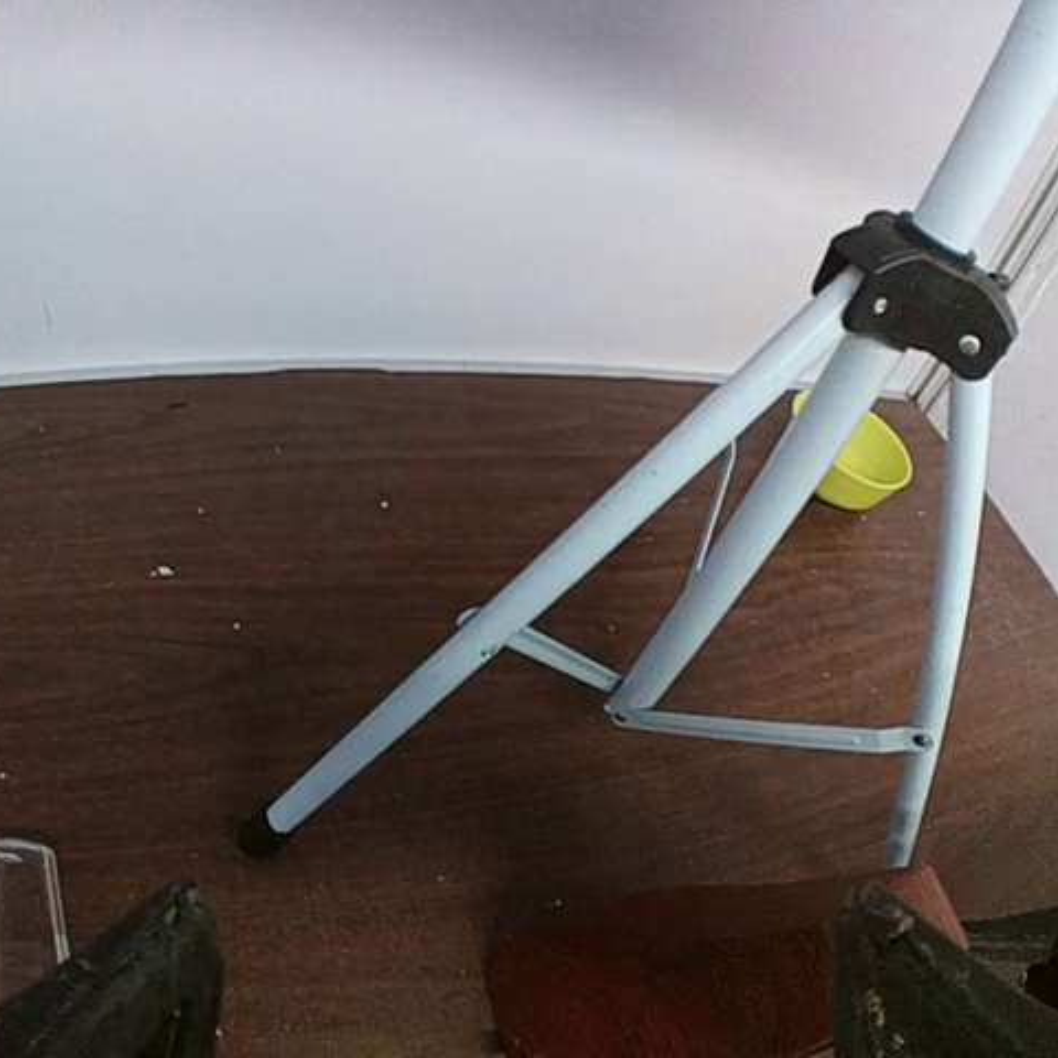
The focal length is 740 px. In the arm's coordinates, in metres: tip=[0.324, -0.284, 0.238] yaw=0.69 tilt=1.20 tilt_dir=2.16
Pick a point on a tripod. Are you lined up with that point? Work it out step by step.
Tripod: pixel (902, 285)
Going straight down, the gripper lands at: (382, 1054)
Error right in the picture ≈ 0.086 m
Error up in the picture ≈ 0.139 m
Picture right, in the arm's axes = (cos(yaw), sin(yaw)) = (cos(0.69), sin(0.69)) = (0.771, 0.637)
Picture up, in the arm's axes = (-sin(yaw), cos(yaw)) = (-0.637, 0.771)
Move = error right · picture right + error up · picture up = 0.086 · (0.771, 0.637) + 0.139 · (-0.637, 0.771) = (-0.022, 0.162) m
Target = tip + move = (0.324, -0.284) + (-0.022, 0.162) = (0.302, -0.122) m
Length of the move = √((-0.022)² + 0.162²) = 0.163 m
Lined up (within 0.02 m)? 0.163 ≥ 0.02, so no
